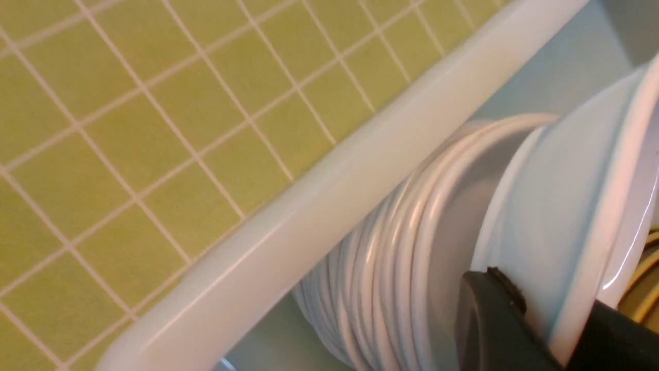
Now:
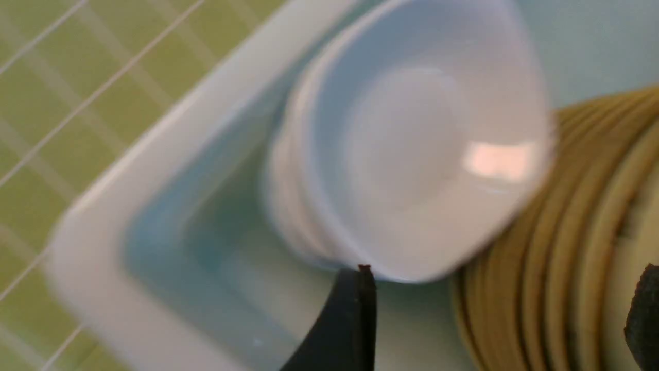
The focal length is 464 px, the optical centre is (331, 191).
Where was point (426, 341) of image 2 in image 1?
out of view
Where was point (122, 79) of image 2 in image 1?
[125, 108]
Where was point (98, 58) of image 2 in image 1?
[100, 78]
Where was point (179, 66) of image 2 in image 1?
[196, 103]
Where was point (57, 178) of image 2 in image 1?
[22, 218]
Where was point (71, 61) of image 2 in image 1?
[66, 75]
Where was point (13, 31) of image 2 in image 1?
out of view
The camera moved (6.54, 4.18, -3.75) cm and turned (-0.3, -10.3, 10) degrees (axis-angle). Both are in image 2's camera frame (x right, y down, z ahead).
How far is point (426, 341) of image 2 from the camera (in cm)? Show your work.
In image 1: out of view, so can't triangulate
Depth ≈ 34.7 cm
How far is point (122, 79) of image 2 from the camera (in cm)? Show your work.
In image 1: (125, 108)
Lens distortion: small
With the camera's turn undone = (125, 108) rotated by (0.3, 10.3, -10) degrees = (207, 139)
Shift in x = 207 - 122 = 85 px
Pixels from centre = 207 - 331 = -124 px
Depth = (focal length · move right - pixels from centre · move ahead) / shift = (464 · 6.54 - (-124) · (-3.75)) / 85 = (3034.56 - 465) / 85 = 2569.56 / 85 = 30.2 cm
